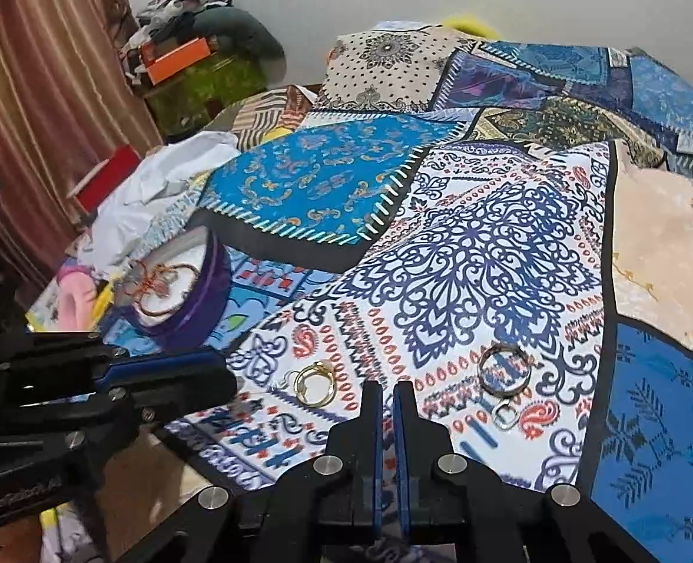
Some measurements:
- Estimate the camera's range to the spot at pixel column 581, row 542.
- 44 mm.
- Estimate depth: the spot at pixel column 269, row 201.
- 331 mm.
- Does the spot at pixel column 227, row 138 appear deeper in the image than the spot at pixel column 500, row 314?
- Yes.
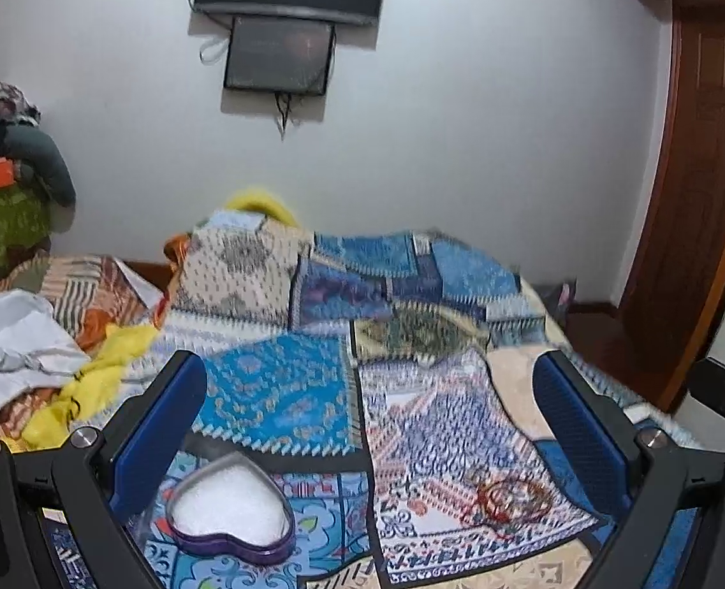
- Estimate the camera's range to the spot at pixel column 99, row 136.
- 1281 mm.
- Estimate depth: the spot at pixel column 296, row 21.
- 1175 mm.
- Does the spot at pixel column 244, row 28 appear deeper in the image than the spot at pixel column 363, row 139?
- No.
